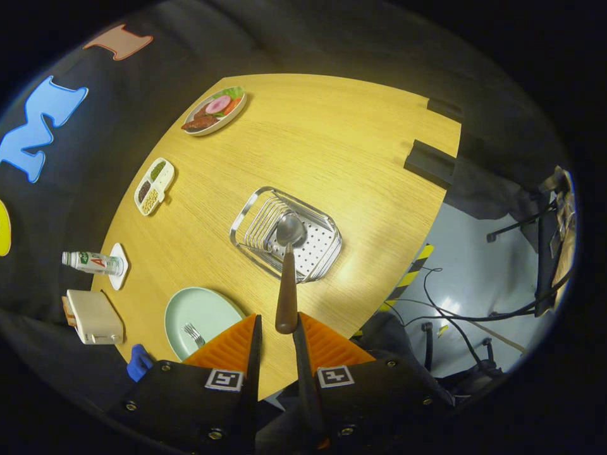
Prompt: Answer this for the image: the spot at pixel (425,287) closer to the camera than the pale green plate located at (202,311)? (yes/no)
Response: no

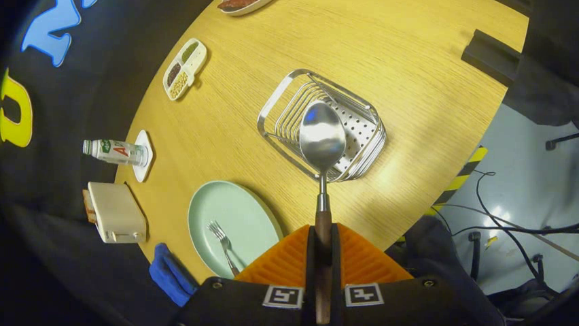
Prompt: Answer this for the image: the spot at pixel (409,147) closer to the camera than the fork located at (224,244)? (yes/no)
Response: yes

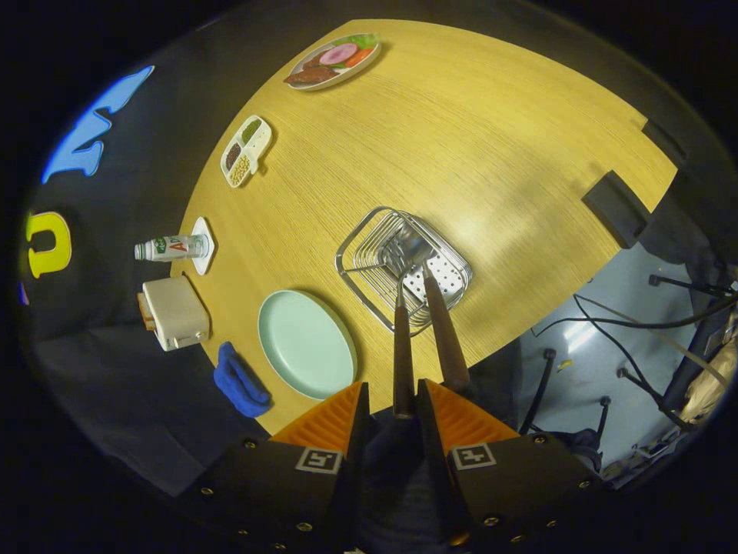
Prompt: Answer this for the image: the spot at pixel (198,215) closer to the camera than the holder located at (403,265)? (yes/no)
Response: no

